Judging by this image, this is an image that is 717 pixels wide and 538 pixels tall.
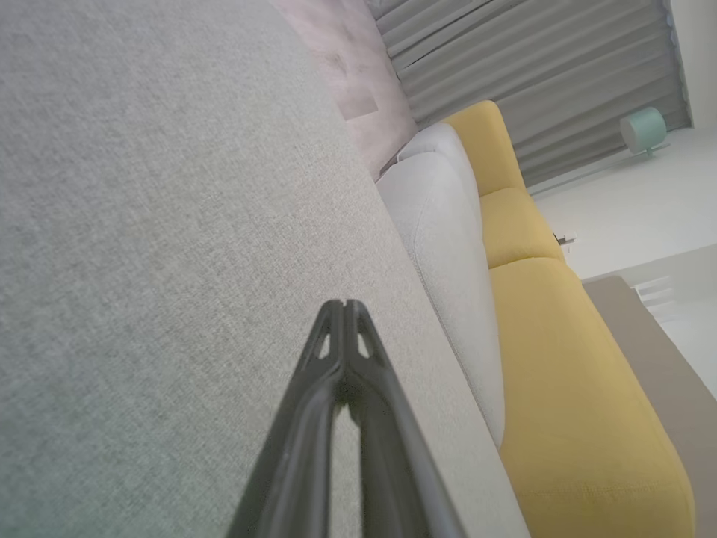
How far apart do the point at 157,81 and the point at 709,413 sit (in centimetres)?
149.1

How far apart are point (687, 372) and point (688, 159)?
82.44 inches

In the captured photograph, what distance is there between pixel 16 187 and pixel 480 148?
2.880 m

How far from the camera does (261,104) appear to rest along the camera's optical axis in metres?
0.254

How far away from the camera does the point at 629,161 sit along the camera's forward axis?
294.6 centimetres

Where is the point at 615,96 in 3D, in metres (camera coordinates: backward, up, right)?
(-3.066, 1.430, 2.123)

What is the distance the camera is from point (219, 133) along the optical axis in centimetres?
20.0

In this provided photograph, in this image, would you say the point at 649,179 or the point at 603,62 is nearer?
the point at 649,179

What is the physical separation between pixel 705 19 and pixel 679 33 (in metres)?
0.179

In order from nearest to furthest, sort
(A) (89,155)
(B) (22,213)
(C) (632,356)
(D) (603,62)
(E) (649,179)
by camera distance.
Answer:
1. (B) (22,213)
2. (A) (89,155)
3. (C) (632,356)
4. (E) (649,179)
5. (D) (603,62)

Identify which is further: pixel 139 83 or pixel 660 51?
pixel 660 51

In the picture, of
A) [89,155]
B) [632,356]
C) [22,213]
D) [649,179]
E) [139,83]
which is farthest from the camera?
[649,179]

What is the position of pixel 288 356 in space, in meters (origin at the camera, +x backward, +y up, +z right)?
(-0.183, -0.045, -0.036)

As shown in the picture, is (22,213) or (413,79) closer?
(22,213)

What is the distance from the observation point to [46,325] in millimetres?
102

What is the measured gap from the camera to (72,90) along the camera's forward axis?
134 mm

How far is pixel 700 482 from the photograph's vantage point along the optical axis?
0.876 metres

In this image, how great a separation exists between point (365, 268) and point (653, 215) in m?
2.442

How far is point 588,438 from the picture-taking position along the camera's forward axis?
31.38 inches

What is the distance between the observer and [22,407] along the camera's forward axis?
91mm

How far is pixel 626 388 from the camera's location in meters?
0.907

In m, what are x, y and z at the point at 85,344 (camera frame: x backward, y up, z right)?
(-0.109, -0.024, -0.087)

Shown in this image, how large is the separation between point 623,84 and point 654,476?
3.389 m
